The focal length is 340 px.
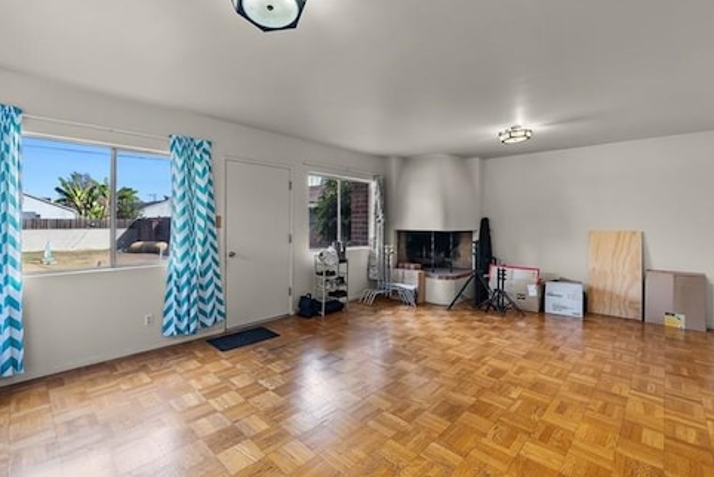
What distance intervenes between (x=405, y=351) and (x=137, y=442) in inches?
88.7

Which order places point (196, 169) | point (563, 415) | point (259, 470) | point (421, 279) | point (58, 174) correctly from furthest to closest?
point (421, 279) > point (196, 169) > point (58, 174) > point (563, 415) > point (259, 470)

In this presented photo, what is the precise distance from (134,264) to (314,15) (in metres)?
2.93

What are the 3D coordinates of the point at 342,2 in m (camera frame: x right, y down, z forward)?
(-0.07, -1.20, 1.64)

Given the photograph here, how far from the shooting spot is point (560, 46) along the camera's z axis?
2.07 metres

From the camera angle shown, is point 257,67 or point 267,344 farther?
point 267,344

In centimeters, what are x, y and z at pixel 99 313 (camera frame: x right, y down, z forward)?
(-229, 64, 315)

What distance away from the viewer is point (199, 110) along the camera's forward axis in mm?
3426

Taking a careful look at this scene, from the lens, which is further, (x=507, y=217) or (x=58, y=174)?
(x=507, y=217)

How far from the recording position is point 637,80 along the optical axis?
8.45 feet

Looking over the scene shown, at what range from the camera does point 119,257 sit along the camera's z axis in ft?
10.9

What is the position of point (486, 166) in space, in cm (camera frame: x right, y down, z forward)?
(230, -131, 596)

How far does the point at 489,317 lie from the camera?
478cm

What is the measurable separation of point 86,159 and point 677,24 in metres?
4.43

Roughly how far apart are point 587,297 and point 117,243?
5919 mm

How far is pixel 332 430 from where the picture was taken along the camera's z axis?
225 cm

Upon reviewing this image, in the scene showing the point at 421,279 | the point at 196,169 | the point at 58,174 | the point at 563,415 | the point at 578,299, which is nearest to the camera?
the point at 563,415

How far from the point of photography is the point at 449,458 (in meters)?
1.99

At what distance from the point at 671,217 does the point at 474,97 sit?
3466 millimetres

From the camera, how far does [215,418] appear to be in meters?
2.38

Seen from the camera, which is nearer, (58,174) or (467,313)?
(58,174)

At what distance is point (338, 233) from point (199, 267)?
7.91 ft

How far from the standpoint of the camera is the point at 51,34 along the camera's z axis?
6.56 feet
